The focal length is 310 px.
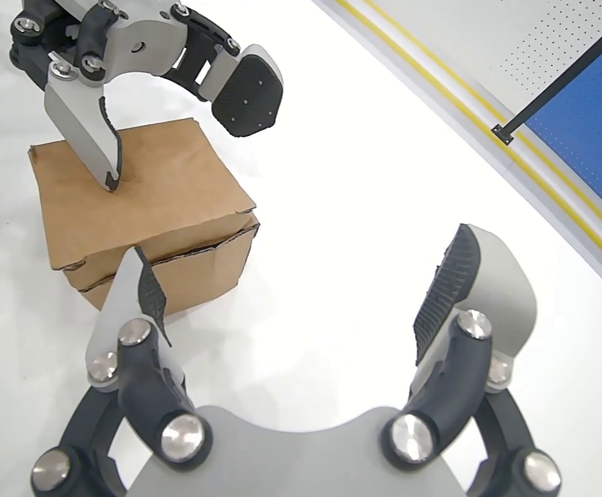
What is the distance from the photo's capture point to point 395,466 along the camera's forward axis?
0.056 meters

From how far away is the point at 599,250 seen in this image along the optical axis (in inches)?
66.60

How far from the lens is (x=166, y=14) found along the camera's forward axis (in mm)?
158

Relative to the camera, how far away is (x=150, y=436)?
0.065m

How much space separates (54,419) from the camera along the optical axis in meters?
0.170

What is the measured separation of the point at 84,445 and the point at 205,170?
0.385 ft

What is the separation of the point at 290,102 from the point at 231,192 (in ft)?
0.758

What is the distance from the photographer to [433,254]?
0.315m

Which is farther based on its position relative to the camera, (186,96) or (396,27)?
(396,27)

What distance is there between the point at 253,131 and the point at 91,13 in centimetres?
11.3

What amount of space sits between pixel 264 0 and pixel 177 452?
54.1 cm

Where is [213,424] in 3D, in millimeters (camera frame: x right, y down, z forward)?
(-17, 34, 62)

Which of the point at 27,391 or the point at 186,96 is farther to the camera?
the point at 186,96

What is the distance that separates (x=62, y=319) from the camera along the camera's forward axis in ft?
0.622

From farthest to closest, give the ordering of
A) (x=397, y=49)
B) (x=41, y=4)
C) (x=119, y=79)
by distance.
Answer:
(x=397, y=49), (x=119, y=79), (x=41, y=4)

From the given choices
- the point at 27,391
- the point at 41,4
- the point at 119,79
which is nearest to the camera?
the point at 41,4

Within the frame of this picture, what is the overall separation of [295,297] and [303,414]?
0.076 m

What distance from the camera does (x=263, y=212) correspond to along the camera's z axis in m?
0.267

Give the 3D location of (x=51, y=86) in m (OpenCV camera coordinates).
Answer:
(-0.104, -0.066, 0.119)

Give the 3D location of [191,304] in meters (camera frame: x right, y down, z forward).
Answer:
(-0.075, 0.040, 0.212)

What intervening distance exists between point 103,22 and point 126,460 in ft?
0.722

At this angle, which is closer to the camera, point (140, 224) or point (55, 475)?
point (55, 475)

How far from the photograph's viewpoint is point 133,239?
13.0 cm
